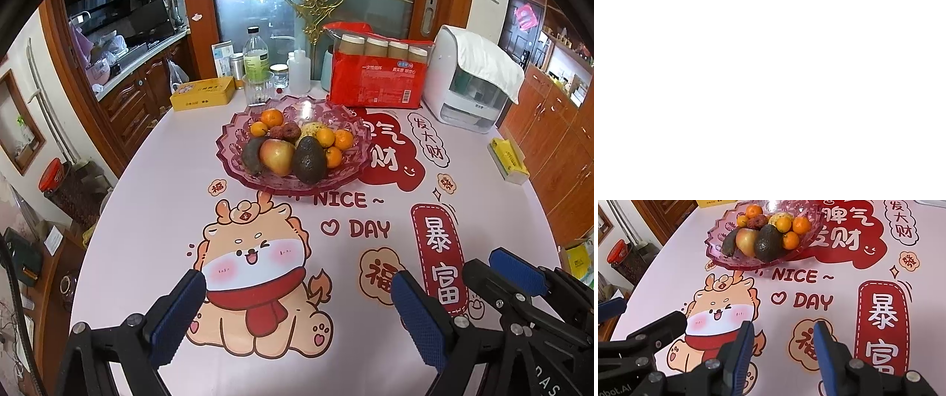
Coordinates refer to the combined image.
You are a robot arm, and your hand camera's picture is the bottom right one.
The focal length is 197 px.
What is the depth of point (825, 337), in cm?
10.2
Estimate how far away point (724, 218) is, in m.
0.487
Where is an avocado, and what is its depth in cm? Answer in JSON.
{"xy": [767, 243], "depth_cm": 38.2}
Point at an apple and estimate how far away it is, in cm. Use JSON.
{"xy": [746, 242], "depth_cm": 40.9}
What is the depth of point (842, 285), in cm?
36.2
